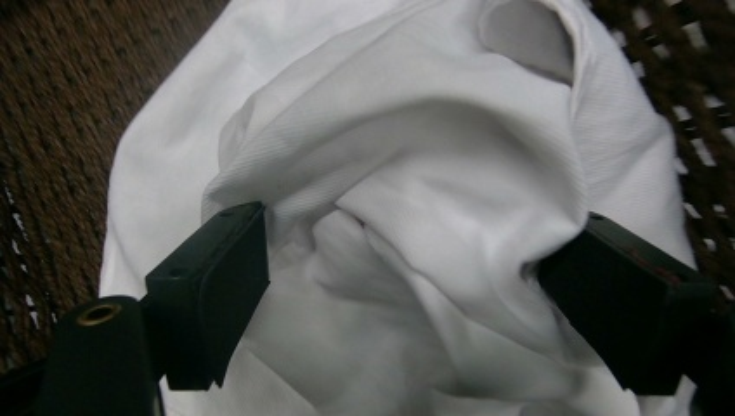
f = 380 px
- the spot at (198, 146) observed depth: 179 millimeters
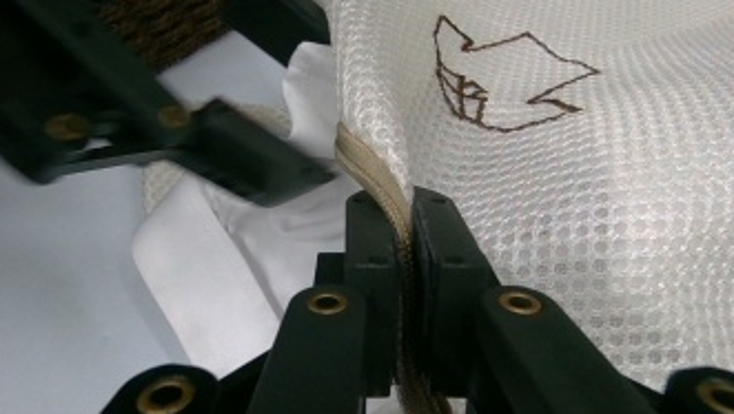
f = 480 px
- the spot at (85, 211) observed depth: 238 millimeters
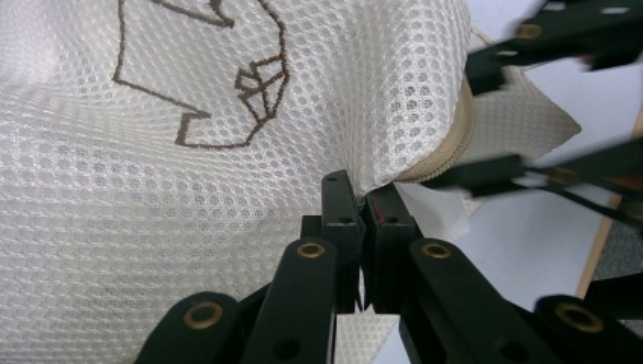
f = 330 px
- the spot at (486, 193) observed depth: 138 millimeters
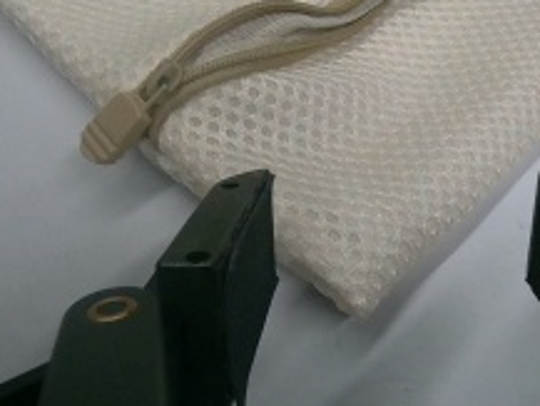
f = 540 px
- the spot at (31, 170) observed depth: 135 millimeters
